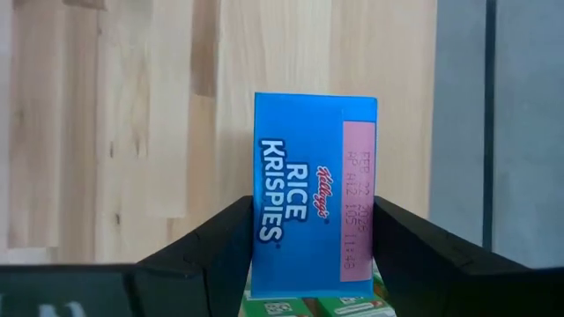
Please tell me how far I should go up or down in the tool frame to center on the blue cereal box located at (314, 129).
Up: 0.031 m
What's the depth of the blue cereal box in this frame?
0.098 m
